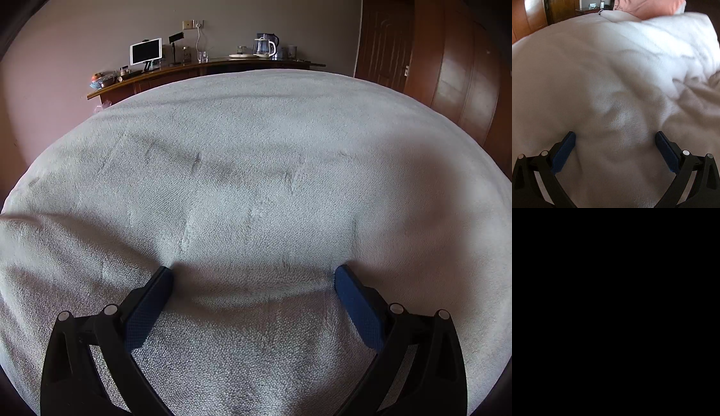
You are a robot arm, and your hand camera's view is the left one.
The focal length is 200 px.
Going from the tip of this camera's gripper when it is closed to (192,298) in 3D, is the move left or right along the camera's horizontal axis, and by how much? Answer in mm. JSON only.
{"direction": "left", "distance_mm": 32}

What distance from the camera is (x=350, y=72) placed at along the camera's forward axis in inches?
82.87

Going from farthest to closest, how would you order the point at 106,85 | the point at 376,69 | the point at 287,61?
1. the point at 376,69
2. the point at 287,61
3. the point at 106,85

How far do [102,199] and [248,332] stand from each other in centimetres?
14.2

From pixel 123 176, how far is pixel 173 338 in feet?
0.418

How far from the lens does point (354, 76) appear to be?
2.194 meters

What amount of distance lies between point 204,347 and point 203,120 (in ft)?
0.598

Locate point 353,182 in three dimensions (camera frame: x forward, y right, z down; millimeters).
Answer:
(136, 76, -22)

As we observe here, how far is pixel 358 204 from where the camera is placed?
4.96 inches

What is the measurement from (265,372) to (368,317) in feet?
0.176

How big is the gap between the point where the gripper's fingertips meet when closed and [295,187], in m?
0.060

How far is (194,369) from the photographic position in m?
0.070

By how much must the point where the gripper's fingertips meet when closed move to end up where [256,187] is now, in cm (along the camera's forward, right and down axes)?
(0.3, 0.3, -5.1)

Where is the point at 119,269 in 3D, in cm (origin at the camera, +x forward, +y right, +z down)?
(9.6, -8.1, 3.6)

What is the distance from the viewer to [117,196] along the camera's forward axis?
0.126 meters

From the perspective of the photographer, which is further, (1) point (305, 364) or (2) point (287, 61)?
(2) point (287, 61)

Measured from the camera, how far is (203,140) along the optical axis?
0.523ft

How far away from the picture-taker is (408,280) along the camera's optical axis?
0.092m

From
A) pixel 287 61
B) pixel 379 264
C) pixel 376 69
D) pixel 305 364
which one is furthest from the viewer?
pixel 376 69

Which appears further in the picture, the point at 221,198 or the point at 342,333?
the point at 221,198

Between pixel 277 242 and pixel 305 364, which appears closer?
pixel 305 364

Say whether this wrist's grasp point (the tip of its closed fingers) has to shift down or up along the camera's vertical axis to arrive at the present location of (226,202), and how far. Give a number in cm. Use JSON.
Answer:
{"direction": "up", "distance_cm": 4.0}

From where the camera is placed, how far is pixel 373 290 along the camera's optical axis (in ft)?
0.250

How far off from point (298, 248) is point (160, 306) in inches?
3.25

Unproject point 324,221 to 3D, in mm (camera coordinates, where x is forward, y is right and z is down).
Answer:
(120, 45, 6)

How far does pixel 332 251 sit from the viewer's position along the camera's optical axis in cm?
11.0

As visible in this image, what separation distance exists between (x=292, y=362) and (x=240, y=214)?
0.296ft
